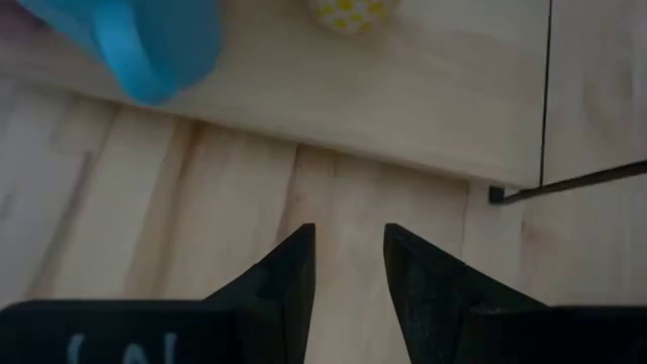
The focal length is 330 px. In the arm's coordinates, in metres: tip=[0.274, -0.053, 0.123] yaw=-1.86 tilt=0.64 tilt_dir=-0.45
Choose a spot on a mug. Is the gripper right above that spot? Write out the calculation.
Mug: pixel (154, 38)
Where the gripper would land: (320, 262)
Offset right in the image ≈ -0.081 m
Offset up in the image ≈ 0.084 m
Image right, in the arm's axes = (cos(yaw), sin(yaw)) = (cos(-1.86), sin(-1.86)) = (-0.285, -0.958)
Image up, in the arm's axes = (-sin(yaw), cos(yaw)) = (0.958, -0.285)
Move = offset right · image right + offset up · image up = -0.081 · (-0.285, -0.958) + 0.084 · (0.958, -0.285) = (0.104, 0.054) m
Target = tip + move = (0.274, -0.053) + (0.104, 0.054) = (0.378, 0.001) m
Distance to move = √(0.104² + 0.054²) = 0.117 m
Lined up (within 0.02 m)? 0.117 ≥ 0.02, so no
